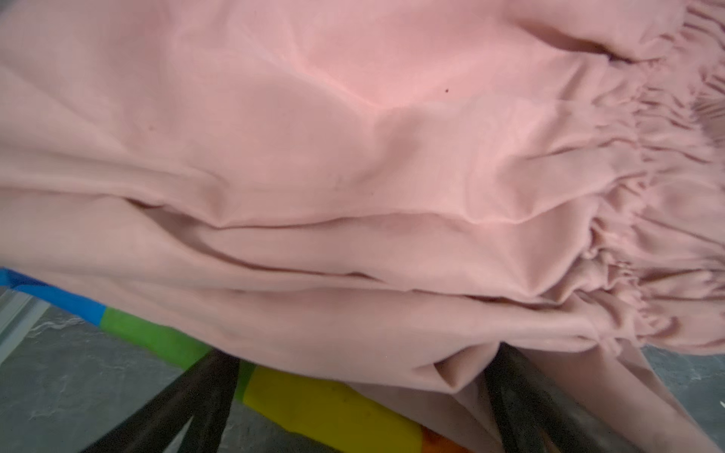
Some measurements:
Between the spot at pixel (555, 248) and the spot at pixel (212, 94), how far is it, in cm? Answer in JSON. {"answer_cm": 11.6}
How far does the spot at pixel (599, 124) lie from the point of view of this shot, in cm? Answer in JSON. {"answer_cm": 8.3}
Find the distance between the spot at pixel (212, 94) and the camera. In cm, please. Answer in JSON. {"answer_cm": 8.2}
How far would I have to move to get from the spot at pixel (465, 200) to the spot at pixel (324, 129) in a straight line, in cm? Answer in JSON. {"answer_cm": 4.9}
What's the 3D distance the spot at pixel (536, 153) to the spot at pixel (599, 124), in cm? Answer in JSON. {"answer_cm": 2.3}
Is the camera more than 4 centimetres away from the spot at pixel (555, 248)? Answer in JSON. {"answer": true}
